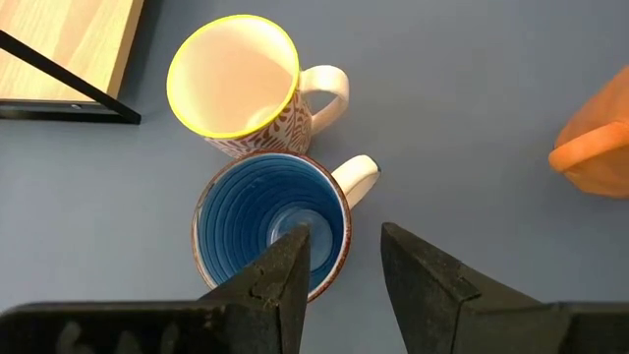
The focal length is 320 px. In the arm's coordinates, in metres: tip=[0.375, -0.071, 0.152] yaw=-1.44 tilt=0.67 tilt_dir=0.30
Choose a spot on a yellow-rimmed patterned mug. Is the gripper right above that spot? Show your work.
Yellow-rimmed patterned mug: at (239, 84)
Going straight down, the gripper lands at: (352, 249)
Error right in the picture ≈ -0.080 m
Error up in the picture ≈ 0.125 m
Picture right, in the arm's axes = (cos(yaw), sin(yaw)) = (cos(-1.44), sin(-1.44)) = (0.130, -0.991)
Picture up, in the arm's axes = (-sin(yaw), cos(yaw)) = (0.991, 0.130)
Move = error right * picture right + error up * picture up = -0.080 * (0.130, -0.991) + 0.125 * (0.991, 0.130) = (0.113, 0.096) m
New position = tip + move = (0.375, -0.071) + (0.113, 0.096) = (0.488, 0.025) m
Distance to move = sqrt(0.113^2 + 0.096^2) = 0.148 m
Lined up (within 0.02 m)? 0.148 >= 0.02, so no
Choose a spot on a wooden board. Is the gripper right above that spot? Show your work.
Wooden board: at (80, 30)
Going straight down, the gripper lands at: (352, 249)
Error right in the picture ≈ -0.260 m
Error up in the picture ≈ 0.218 m
Picture right, in the arm's axes = (cos(yaw), sin(yaw)) = (cos(-1.44), sin(-1.44)) = (0.130, -0.991)
Picture up, in the arm's axes = (-sin(yaw), cos(yaw)) = (0.991, 0.130)
Move = error right * picture right + error up * picture up = -0.260 * (0.130, -0.991) + 0.218 * (0.991, 0.130) = (0.182, 0.286) m
New position = tip + move = (0.375, -0.071) + (0.182, 0.286) = (0.557, 0.215) m
Distance to move = sqrt(0.182^2 + 0.286^2) = 0.339 m
Lined up (within 0.02 m)? 0.339 >= 0.02, so no
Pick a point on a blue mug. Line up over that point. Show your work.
Blue mug: at (273, 192)
Going straight down, the gripper lands at: (352, 249)
Error right in the picture ≈ -0.056 m
Error up in the picture ≈ 0.045 m
Picture right, in the arm's axes = (cos(yaw), sin(yaw)) = (cos(-1.44), sin(-1.44)) = (0.130, -0.991)
Picture up, in the arm's axes = (-sin(yaw), cos(yaw)) = (0.991, 0.130)
Move = error right * picture right + error up * picture up = -0.056 * (0.130, -0.991) + 0.045 * (0.991, 0.130) = (0.037, 0.061) m
New position = tip + move = (0.375, -0.071) + (0.037, 0.061) = (0.412, -0.010) m
Distance to move = sqrt(0.037^2 + 0.061^2) = 0.071 m
Lined up before the move (within 0.02 m)? 0.071 >= 0.02, so no
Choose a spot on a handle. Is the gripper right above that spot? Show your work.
Handle: at (324, 78)
Going straight down, the gripper lands at: (352, 249)
Error right in the picture ≈ -0.014 m
Error up in the picture ≈ 0.106 m
Picture right, in the arm's axes = (cos(yaw), sin(yaw)) = (cos(-1.44), sin(-1.44)) = (0.130, -0.991)
Picture up, in the arm's axes = (-sin(yaw), cos(yaw)) = (0.991, 0.130)
Move = error right * picture right + error up * picture up = -0.014 * (0.130, -0.991) + 0.106 * (0.991, 0.130) = (0.103, 0.028) m
New position = tip + move = (0.375, -0.071) + (0.103, 0.028) = (0.478, -0.043) m
Distance to move = sqrt(0.103^2 + 0.028^2) = 0.107 m
Lined up (within 0.02 m)? 0.107 >= 0.02, so no
